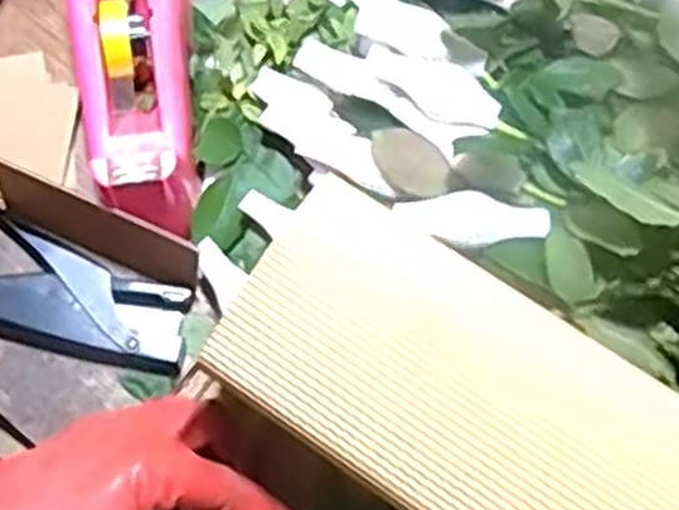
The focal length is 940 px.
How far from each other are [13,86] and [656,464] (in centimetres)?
43.0

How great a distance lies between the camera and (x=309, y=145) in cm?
56.7

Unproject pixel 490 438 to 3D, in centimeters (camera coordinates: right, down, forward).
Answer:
(6.1, 7.6, 41.6)

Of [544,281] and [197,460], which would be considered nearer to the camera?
[197,460]

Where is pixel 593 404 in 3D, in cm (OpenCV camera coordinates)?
(10.5, 6.1, 42.1)

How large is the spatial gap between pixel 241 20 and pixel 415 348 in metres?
0.283

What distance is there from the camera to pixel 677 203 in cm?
51.0

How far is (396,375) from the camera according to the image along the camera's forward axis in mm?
416

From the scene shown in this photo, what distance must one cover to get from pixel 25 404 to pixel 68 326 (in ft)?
0.187

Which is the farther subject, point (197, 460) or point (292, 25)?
point (292, 25)

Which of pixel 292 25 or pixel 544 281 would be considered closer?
pixel 544 281

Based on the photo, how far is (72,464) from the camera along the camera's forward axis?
448mm

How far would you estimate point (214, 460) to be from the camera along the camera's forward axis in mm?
478

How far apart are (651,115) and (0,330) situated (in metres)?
0.411

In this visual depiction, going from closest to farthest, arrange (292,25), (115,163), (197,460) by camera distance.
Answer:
(197,460), (115,163), (292,25)

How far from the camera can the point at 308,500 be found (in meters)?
0.521

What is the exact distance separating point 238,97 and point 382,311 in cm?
24.3

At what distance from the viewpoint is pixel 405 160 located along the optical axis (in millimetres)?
548

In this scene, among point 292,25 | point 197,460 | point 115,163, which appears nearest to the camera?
point 197,460

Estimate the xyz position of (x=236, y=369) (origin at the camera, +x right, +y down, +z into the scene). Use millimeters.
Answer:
(-45, 48, 406)

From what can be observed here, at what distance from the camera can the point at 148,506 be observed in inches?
17.29

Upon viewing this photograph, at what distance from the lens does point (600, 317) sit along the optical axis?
1.794 feet

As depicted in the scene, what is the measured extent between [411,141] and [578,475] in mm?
218
